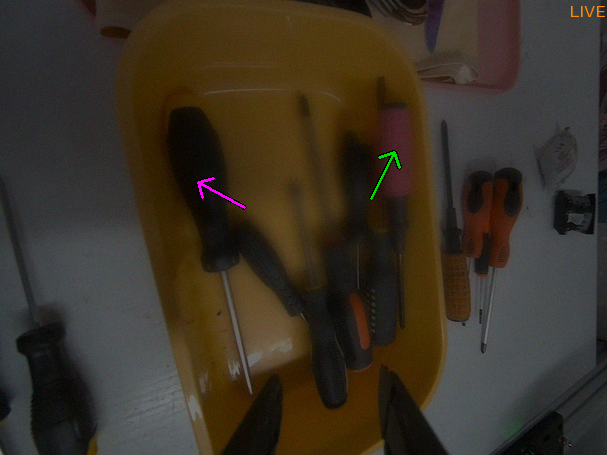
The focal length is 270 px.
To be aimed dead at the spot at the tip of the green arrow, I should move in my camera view up.
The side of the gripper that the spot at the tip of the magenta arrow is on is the left.
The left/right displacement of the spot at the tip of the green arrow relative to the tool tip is 4cm to the right.
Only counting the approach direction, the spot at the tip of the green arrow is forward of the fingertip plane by 11cm.
